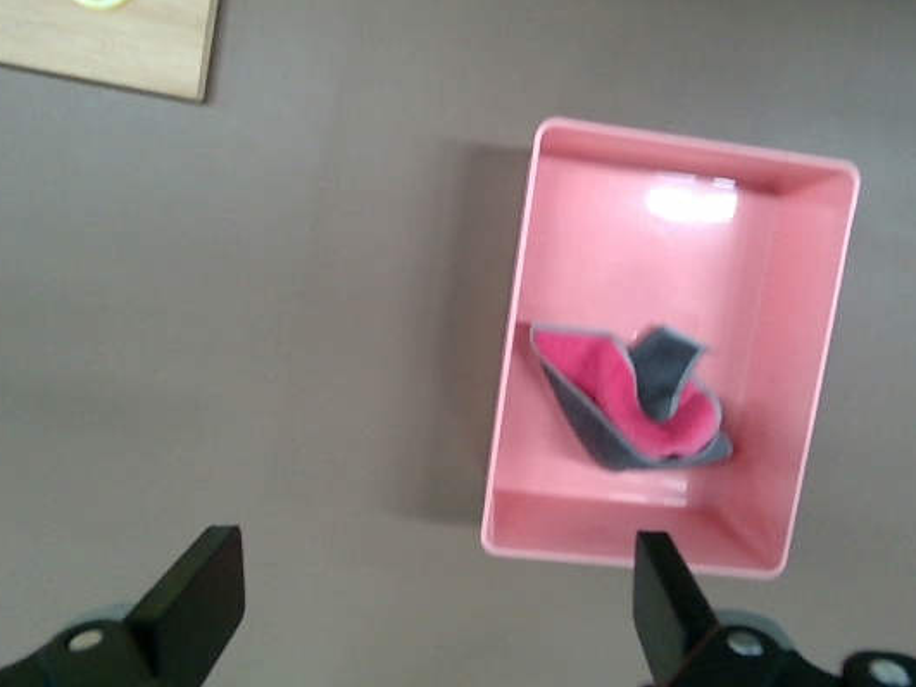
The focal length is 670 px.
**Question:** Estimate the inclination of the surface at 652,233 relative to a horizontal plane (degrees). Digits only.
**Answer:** 1

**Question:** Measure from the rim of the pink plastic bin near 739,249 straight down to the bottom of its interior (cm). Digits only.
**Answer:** 9.7

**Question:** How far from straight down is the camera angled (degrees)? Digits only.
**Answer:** 10

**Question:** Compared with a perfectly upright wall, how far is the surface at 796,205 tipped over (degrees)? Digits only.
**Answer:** 2

